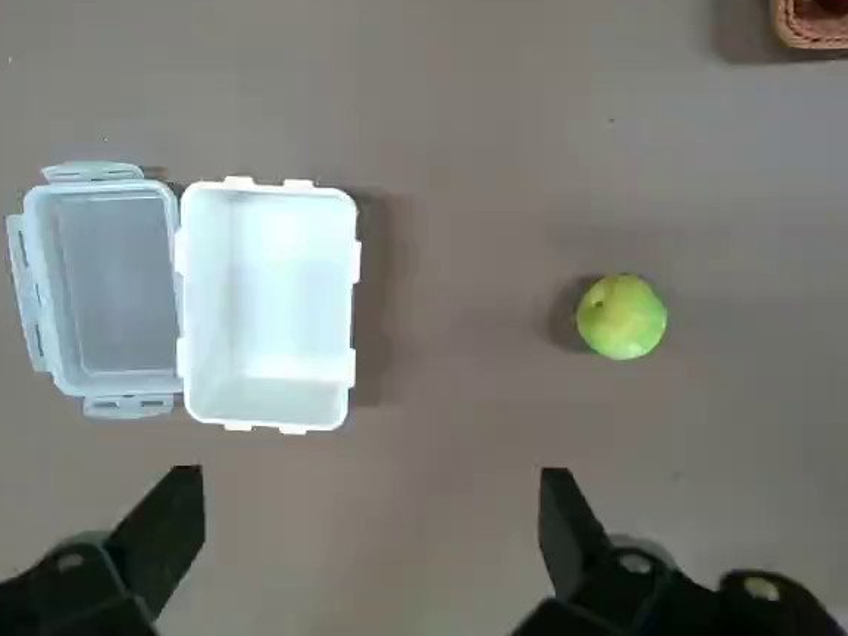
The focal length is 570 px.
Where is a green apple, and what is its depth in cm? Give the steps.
Position in the image: (619, 316)
Opposite edges: (590, 287), (652, 349)
Apparent span = √((652 - 590)² + (349 - 287)²) = 88 px
Actual span ≈ 8.3 cm
Depth = focal length × actual span / apparent span = 570 × 8.3 / 88 = 53.8 cm
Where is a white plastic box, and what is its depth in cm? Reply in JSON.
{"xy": [218, 301], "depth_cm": 56.7}
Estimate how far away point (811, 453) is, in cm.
62.9
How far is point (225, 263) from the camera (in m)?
0.579
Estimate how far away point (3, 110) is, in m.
0.569
